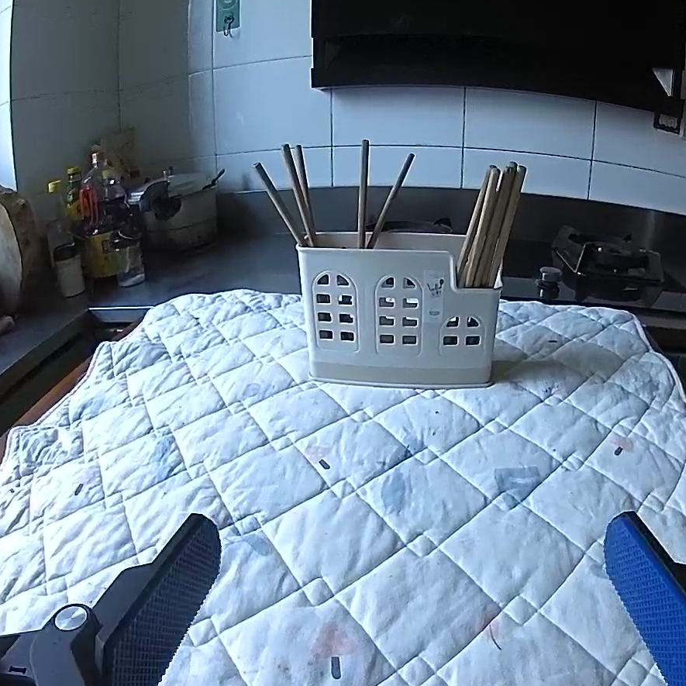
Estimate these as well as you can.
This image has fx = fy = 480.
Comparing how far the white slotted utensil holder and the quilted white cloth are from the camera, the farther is the white slotted utensil holder.
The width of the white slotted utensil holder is 0.19 meters.
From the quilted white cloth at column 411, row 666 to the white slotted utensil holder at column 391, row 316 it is 0.31 meters.
